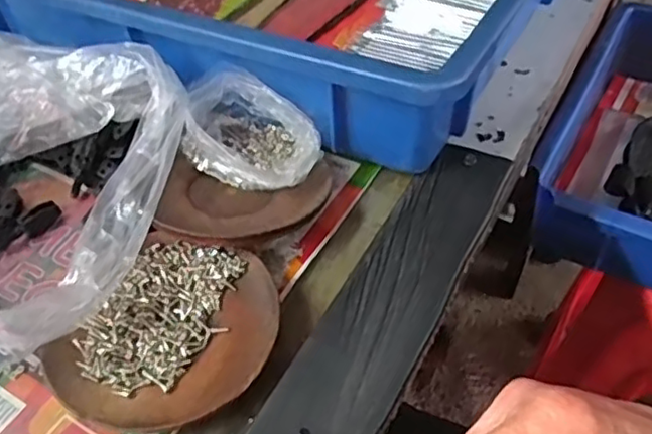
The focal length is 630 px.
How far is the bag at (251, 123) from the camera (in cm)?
37.6
